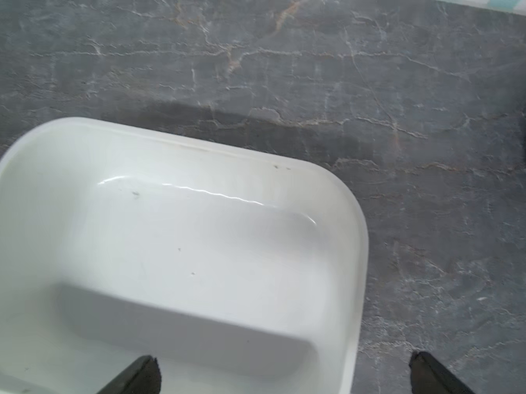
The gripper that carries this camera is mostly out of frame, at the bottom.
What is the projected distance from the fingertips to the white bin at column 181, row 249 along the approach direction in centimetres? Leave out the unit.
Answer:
12.8
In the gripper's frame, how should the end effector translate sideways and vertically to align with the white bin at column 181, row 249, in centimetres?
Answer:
left: 8.6, then down: 2.8
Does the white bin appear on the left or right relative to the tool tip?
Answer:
left
